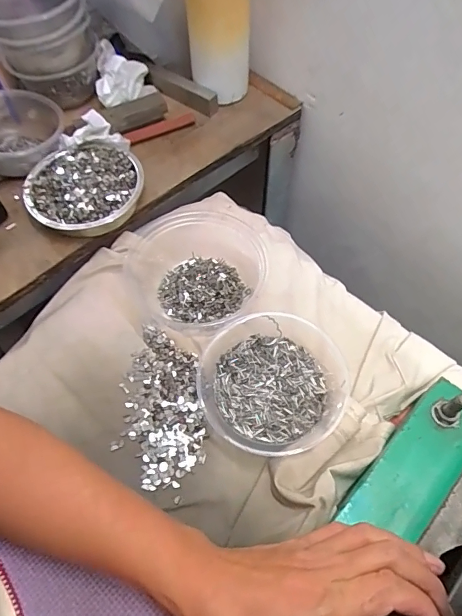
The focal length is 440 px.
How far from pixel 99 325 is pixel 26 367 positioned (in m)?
0.080

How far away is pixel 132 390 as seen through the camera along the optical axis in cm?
40.6

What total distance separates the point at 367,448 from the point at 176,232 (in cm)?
27.9

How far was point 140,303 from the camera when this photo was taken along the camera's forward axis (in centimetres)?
46.0

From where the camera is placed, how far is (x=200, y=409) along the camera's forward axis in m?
0.390

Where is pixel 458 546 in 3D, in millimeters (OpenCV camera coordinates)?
(147, 154, 284)

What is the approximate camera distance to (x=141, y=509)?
28.5 cm

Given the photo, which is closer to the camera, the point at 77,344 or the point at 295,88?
the point at 77,344

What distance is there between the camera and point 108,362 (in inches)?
16.66

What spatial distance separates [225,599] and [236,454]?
0.444 feet

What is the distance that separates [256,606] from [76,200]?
1.330 ft

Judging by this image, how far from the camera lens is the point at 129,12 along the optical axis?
0.579 metres

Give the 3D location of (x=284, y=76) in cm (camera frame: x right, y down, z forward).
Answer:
(7.0, -30.6, 58.0)

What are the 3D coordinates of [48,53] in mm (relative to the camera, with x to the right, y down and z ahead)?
(-213, -297, 511)

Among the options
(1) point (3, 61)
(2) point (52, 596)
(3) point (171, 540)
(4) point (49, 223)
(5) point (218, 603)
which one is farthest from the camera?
(1) point (3, 61)

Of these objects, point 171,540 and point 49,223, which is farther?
point 49,223

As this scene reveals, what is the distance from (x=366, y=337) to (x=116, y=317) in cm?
25.6

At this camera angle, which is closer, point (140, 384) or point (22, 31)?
point (140, 384)

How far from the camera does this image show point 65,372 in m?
0.423

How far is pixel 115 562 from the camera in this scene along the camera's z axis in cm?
26.5

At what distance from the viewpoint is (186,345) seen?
1.436ft

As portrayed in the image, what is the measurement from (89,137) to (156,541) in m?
0.425

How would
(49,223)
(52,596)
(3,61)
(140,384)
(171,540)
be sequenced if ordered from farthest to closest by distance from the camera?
(3,61)
(49,223)
(140,384)
(52,596)
(171,540)
